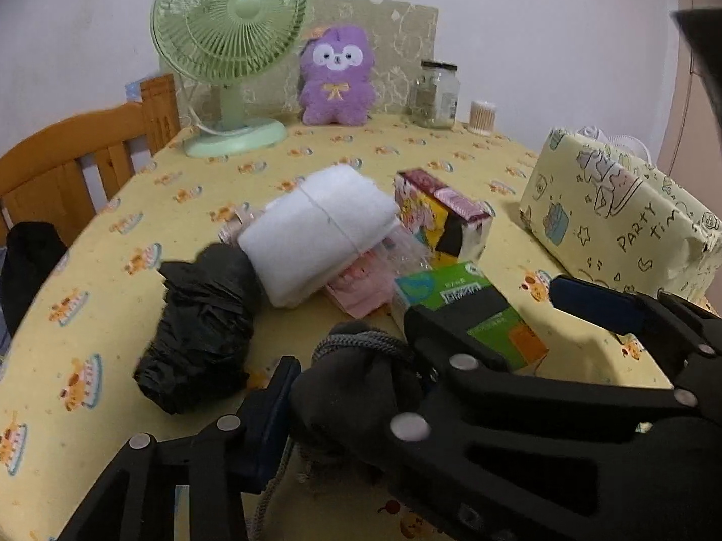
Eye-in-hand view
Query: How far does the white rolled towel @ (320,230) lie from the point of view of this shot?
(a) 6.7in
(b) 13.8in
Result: a
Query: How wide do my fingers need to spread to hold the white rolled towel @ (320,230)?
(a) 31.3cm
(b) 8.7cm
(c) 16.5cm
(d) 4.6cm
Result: b
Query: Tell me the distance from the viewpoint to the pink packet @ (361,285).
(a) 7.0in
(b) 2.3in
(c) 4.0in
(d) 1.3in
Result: a
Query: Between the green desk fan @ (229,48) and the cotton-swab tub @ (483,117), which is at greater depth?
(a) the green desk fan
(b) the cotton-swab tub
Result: b
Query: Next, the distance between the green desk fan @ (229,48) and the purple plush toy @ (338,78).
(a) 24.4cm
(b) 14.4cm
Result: a
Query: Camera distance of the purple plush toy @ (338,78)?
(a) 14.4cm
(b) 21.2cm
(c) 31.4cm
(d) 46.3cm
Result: d
